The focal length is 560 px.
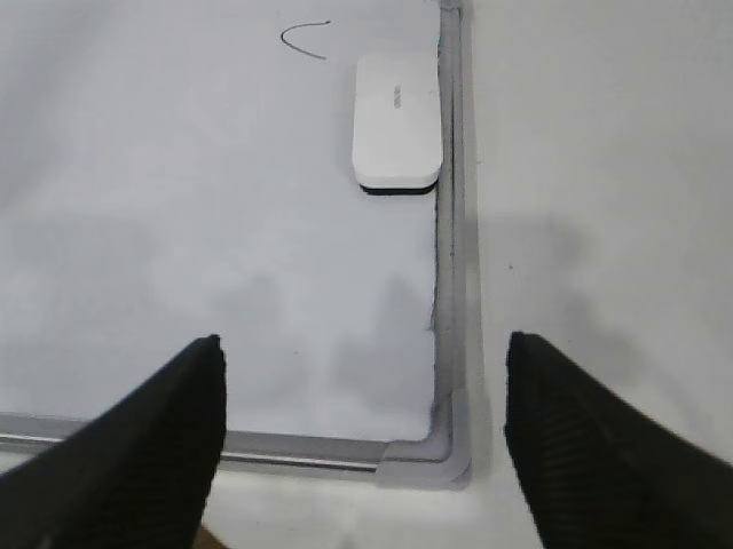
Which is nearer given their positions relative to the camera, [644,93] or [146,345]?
[146,345]

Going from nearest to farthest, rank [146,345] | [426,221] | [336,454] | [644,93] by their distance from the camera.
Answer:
[336,454] < [146,345] < [426,221] < [644,93]

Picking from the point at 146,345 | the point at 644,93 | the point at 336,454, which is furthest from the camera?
the point at 644,93

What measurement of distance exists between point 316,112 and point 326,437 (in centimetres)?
25.5

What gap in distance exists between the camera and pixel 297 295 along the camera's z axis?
344 mm

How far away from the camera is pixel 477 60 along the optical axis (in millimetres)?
484

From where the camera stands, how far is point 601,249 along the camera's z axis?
37.2cm

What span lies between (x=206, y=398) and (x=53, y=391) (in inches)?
9.83

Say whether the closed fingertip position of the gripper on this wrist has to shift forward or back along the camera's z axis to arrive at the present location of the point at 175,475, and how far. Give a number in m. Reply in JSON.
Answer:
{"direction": "back", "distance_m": 0.026}

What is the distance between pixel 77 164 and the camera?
1.348 ft

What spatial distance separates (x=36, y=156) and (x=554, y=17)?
0.450 meters

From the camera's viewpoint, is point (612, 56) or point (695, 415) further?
point (612, 56)

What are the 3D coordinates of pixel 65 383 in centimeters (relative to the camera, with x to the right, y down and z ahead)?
(-16.7, 7.2, 31.1)

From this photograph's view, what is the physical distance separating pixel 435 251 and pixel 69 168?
269 mm

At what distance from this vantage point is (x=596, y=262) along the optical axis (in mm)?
367

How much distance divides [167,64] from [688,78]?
0.433 metres

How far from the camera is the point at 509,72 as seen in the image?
0.475 m

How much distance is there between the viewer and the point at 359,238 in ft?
1.209

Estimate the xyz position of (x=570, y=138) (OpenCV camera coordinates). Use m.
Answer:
(0.154, -0.087, 0.430)

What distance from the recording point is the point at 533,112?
0.447 m

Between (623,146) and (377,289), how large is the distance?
22.6 centimetres

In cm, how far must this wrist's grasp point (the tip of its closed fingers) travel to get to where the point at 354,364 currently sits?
20.3

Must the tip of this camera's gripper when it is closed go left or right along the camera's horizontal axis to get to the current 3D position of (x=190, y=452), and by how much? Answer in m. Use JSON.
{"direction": "left", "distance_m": 0.031}

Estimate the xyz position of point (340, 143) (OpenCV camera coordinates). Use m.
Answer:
(-0.021, -0.083, 0.420)

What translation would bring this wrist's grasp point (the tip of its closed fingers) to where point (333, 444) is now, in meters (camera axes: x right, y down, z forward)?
(-0.017, 0.073, 0.168)

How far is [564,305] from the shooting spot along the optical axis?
0.349 m
